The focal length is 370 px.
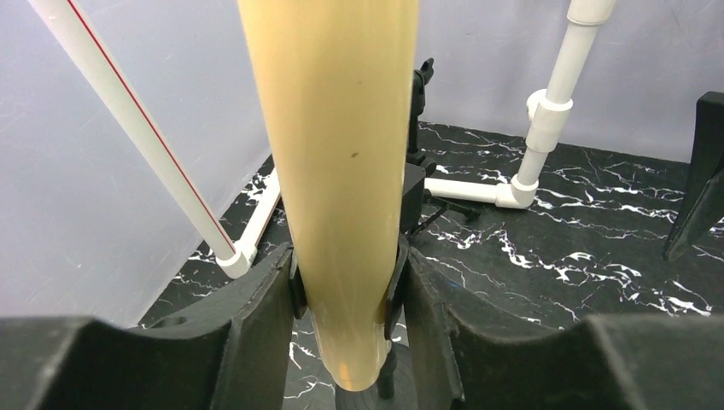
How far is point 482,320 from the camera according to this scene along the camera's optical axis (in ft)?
0.24

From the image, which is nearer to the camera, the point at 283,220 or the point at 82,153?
the point at 82,153

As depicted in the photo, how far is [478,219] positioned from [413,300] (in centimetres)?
46.4

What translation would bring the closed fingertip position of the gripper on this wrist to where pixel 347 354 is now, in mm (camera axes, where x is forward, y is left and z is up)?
(-18, 1, -34)

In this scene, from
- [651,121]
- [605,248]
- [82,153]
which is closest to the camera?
[82,153]

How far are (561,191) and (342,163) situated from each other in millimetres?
551

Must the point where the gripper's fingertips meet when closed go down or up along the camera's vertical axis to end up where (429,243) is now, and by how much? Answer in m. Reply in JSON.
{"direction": "down", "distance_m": 0.031}

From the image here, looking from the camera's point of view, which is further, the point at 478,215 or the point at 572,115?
the point at 572,115

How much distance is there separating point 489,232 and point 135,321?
0.49 metres

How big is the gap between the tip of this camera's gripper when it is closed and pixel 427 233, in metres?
0.39

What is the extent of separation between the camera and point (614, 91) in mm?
535

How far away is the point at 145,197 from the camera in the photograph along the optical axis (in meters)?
0.46

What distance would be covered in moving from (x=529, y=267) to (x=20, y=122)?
561 millimetres

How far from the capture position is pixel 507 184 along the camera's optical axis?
514mm

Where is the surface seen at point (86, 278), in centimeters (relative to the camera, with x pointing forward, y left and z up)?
(41.4, 30.5, -7.9)

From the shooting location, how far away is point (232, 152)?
59.3 cm

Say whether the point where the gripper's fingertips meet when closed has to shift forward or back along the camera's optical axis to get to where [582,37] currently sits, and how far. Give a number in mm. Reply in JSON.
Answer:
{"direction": "forward", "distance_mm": 184}

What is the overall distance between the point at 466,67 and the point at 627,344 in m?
0.64

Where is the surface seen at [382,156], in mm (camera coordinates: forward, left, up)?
(80, -6, 11)

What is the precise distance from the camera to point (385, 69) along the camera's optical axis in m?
0.07

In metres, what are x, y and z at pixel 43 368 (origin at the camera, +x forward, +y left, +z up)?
(0.031, 0.027, -0.014)

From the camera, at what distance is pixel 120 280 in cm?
45.6

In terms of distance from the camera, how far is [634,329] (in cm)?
3.3

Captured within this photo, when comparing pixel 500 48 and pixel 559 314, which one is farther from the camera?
pixel 500 48

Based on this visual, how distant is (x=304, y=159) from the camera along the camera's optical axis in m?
0.08

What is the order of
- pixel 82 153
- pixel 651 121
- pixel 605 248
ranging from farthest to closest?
pixel 651 121 → pixel 605 248 → pixel 82 153

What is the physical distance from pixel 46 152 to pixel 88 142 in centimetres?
4.0
